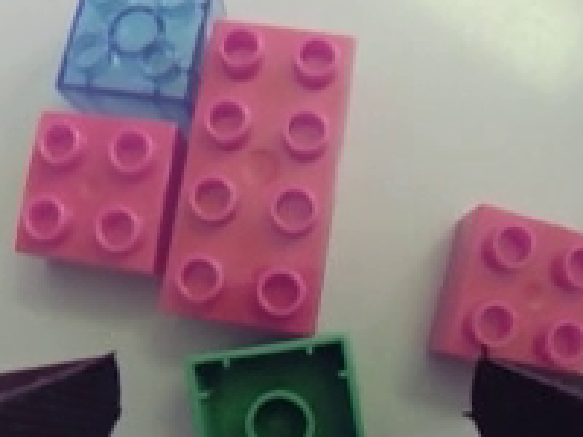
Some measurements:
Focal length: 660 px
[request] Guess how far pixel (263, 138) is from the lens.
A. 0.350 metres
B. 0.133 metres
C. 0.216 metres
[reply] B
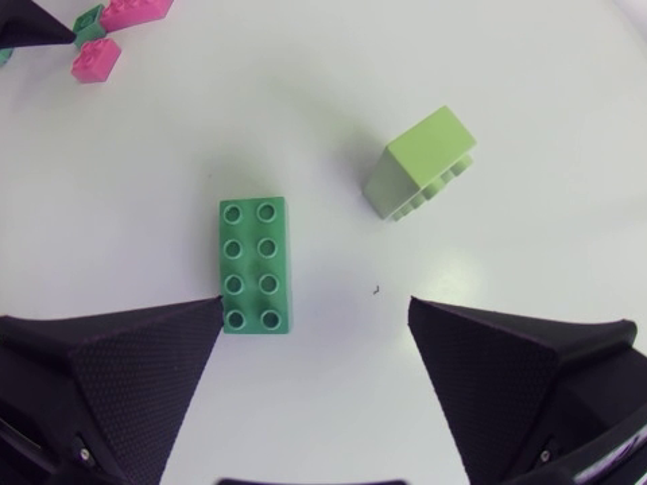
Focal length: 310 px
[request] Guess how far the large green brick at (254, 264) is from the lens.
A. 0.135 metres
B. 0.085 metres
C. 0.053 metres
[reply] A
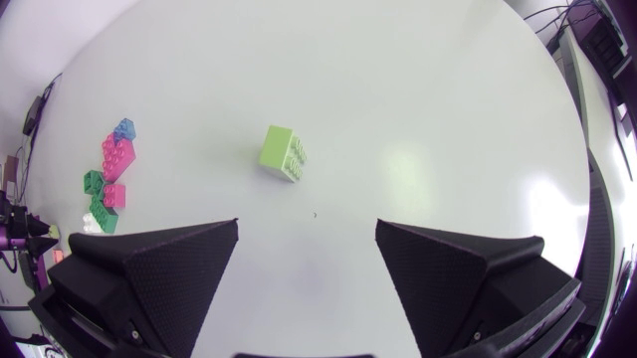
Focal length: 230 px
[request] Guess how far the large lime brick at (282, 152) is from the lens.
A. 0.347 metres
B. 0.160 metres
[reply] B
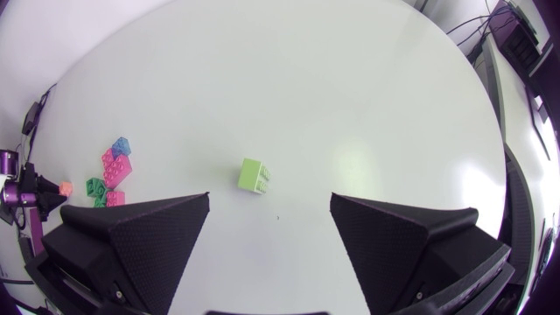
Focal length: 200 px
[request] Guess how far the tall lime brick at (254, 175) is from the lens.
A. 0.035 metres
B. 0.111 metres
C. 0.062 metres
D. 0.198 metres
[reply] D
